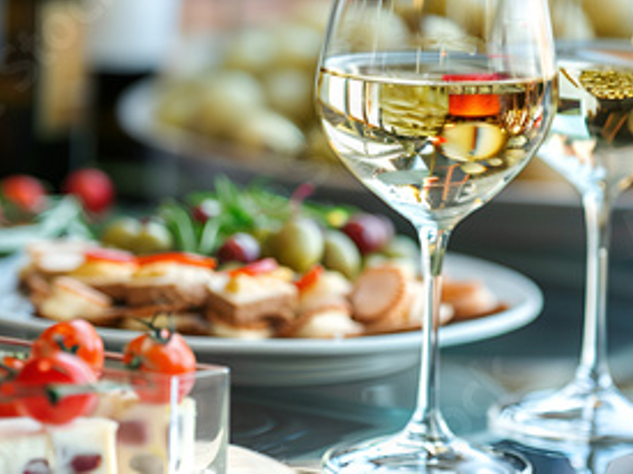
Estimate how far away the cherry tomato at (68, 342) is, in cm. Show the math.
Edges: (33, 342), (104, 364)
True size: about 2.6 cm
Apparent size = sqrt((104 - 33)^2 + (364 - 342)^2) = 74 px
Focal length: about 2790 px
Distance from the camera = focal length * true size / apparent size = 2790 * 2.6 / 74 = 98.0 cm
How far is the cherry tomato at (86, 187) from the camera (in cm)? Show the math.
Edges: (63, 189), (114, 189)
True size: about 2.7 cm
Apparent size = 114 - 63 = 51 px
Distance from the camera = focal length * true size / apparent size = 2790 * 2.7 / 51 = 147.7 cm
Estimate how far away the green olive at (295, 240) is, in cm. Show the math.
Edges: (266, 244), (324, 244)
True size: about 2.7 cm
Apparent size = 324 - 266 = 58 px
Distance from the camera = focal length * true size / apparent size = 2790 * 2.7 / 58 = 129.9 cm
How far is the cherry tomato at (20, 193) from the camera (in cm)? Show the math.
Edges: (0, 193), (47, 193)
True size: about 2.3 cm
Apparent size = 47 - 0 = 47 px
Distance from the camera = focal length * true size / apparent size = 2790 * 2.3 / 47 = 136.5 cm
